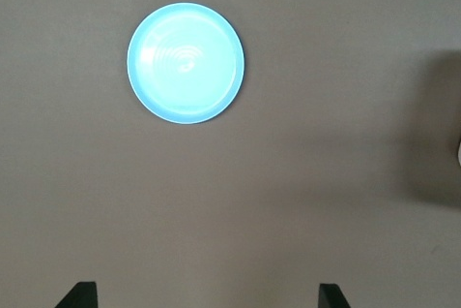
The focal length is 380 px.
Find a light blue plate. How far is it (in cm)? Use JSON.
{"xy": [186, 64], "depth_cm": 60.0}
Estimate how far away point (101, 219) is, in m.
0.663
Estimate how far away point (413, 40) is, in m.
0.593
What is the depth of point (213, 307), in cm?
69.4
